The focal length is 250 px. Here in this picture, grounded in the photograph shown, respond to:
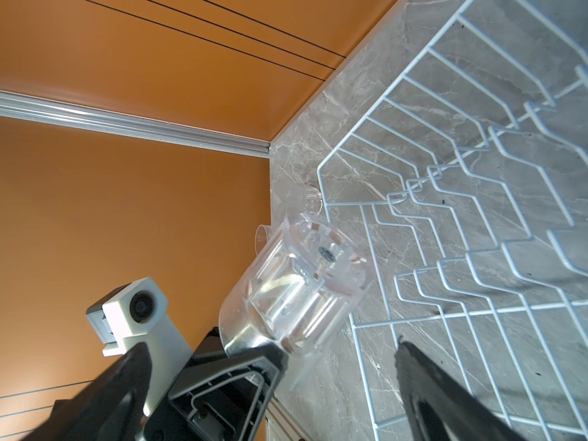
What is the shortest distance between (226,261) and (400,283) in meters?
0.530

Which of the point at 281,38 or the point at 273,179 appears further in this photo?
the point at 273,179

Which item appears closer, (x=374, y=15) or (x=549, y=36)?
(x=549, y=36)

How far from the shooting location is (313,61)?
531 mm

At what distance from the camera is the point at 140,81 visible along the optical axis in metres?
0.537

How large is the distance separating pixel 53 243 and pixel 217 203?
41.6 centimetres

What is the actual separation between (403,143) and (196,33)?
1.347 feet

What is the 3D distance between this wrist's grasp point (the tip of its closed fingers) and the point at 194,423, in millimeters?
112

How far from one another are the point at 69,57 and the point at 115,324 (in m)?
0.585

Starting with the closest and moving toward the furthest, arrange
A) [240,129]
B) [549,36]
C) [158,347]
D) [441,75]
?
[158,347]
[549,36]
[441,75]
[240,129]

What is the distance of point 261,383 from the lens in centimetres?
15.3

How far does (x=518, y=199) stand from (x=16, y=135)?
96.5cm

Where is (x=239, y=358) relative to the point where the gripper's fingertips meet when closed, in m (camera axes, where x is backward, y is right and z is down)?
(-0.059, -0.025, 0.033)

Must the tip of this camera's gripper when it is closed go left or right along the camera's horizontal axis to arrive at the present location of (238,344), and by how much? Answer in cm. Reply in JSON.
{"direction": "left", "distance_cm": 2.7}

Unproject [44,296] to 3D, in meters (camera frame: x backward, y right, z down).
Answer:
(-0.537, -0.592, 0.168)

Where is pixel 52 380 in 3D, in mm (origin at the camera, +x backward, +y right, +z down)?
(-527, -555, 343)

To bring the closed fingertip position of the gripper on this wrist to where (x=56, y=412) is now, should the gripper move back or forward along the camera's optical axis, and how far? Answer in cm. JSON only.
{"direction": "back", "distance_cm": 3.5}

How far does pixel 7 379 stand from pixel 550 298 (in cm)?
92.2

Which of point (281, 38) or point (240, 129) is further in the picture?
point (240, 129)

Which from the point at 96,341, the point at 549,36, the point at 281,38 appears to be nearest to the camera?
the point at 549,36

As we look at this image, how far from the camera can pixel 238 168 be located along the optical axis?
82.0cm

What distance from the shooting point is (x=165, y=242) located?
0.680 m

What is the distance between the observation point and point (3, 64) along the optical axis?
1.486 ft

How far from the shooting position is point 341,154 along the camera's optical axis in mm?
492

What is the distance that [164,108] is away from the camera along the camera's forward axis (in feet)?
2.095

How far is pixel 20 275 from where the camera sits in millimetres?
521

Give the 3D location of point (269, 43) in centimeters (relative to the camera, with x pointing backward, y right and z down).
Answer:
(-47.7, -4.9, -32.8)
